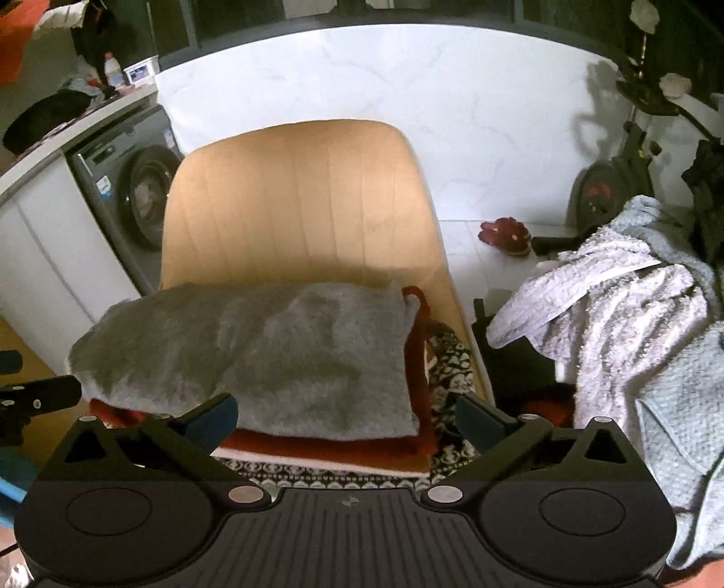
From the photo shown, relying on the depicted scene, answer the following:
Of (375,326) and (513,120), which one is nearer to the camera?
(375,326)

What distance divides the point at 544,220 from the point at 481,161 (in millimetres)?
501

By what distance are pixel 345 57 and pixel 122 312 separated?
4.173 feet

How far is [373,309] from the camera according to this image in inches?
14.07

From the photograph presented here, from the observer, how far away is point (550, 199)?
140.9 cm

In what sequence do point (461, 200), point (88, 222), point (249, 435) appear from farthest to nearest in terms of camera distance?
point (461, 200) → point (88, 222) → point (249, 435)

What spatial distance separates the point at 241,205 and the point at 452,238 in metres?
1.269

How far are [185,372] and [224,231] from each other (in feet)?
0.877

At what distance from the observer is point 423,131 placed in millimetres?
1275

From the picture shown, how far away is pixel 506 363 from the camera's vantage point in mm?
425

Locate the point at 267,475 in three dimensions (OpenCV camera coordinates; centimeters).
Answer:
(-7.9, 16.4, 31.3)

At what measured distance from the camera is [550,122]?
112.7 centimetres

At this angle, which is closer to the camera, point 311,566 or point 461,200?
point 311,566

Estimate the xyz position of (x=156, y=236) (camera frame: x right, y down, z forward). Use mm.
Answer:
(-796, -332, 1247)

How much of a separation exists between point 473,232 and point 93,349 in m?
1.611

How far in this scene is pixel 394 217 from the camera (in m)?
0.473

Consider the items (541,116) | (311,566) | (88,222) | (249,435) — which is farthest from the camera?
(541,116)

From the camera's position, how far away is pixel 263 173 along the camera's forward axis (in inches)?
18.48

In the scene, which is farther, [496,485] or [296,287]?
[296,287]

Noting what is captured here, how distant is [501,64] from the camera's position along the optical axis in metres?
0.990

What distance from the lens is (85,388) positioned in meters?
0.300

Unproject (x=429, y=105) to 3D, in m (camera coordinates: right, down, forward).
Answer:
(0.351, -0.874, 1.184)

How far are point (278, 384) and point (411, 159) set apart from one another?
36.6cm
